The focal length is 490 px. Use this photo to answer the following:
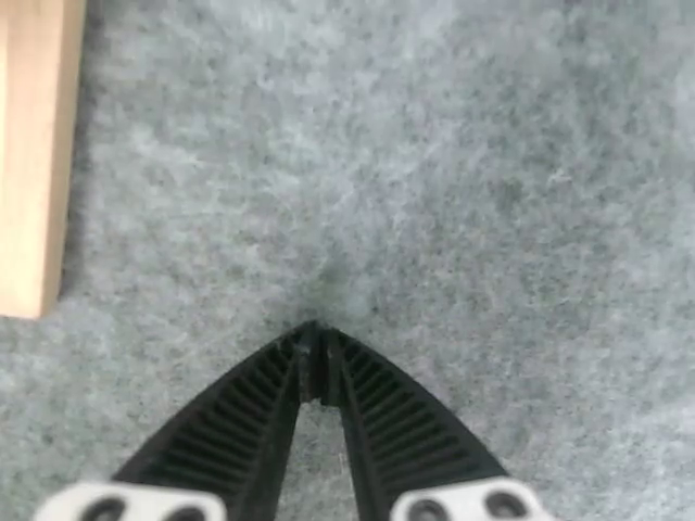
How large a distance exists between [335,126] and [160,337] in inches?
2.48

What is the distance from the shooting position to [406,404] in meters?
0.10

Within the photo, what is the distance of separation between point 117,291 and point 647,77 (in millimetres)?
127

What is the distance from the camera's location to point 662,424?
5.18 inches

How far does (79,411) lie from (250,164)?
7.2 cm

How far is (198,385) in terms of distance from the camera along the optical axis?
0.12 m

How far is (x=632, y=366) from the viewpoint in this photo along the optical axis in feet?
0.41

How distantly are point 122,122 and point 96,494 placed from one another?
7.1 cm

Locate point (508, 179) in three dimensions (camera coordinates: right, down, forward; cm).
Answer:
(3.8, -1.7, 11.2)

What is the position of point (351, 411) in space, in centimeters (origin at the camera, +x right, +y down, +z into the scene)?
(0.2, 3.0, 9.5)

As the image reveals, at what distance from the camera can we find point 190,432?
8.8cm

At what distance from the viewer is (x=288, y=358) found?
0.11 m

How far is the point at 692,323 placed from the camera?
12.4 centimetres

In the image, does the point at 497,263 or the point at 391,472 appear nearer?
the point at 391,472

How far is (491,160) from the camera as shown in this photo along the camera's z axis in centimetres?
11.1

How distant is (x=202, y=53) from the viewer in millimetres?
102

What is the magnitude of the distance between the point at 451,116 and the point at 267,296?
2.29 inches

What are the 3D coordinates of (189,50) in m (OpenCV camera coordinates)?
(-0.031, -0.042, 0.102)

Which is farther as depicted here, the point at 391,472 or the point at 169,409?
the point at 169,409

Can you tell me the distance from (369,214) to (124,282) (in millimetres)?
58

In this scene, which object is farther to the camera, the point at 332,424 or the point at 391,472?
the point at 332,424
